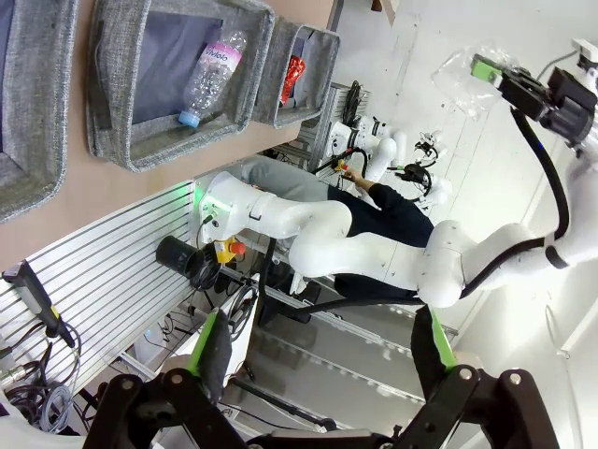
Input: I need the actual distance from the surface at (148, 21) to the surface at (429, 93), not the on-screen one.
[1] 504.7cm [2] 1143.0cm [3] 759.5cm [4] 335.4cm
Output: 4
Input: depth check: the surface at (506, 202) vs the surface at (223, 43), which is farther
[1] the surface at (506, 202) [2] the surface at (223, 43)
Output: 1
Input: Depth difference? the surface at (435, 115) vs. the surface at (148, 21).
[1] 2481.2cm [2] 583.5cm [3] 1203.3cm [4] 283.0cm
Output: 4
